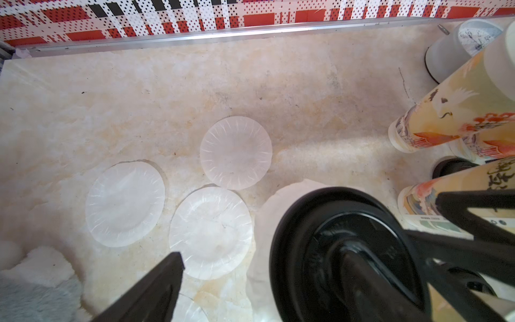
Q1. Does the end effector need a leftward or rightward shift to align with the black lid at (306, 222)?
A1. right

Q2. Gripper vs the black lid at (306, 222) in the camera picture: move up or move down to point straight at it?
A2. up

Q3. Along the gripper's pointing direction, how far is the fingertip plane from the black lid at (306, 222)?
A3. 1.2 cm

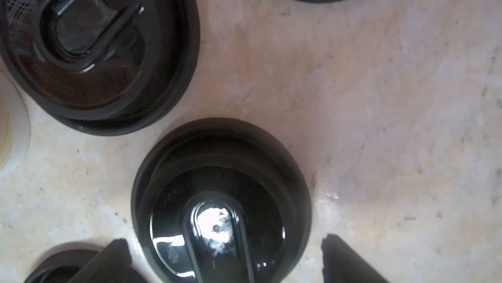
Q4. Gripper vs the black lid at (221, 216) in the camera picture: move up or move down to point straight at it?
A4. up

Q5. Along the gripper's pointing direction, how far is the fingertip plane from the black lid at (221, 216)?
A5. 1.1 cm

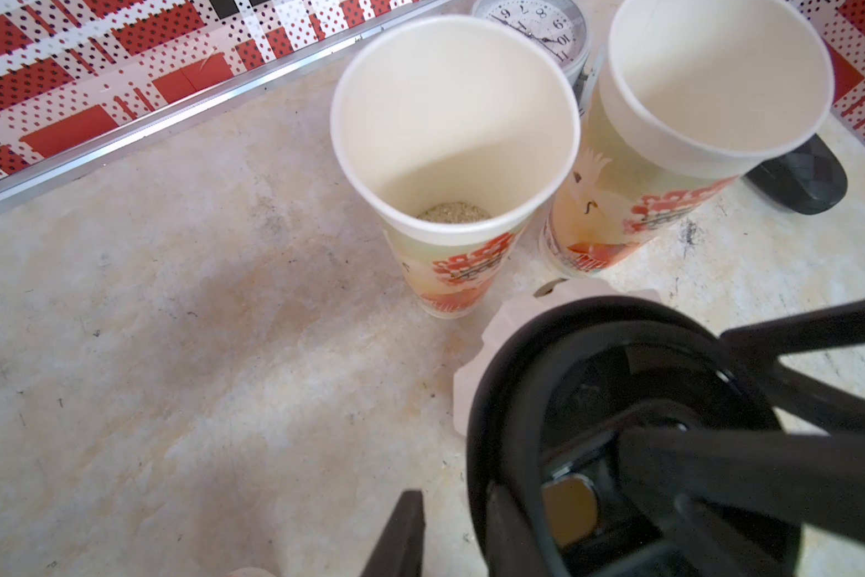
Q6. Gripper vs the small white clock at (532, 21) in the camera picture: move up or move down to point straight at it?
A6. up

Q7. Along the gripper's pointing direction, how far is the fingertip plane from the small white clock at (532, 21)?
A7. 32.2 cm

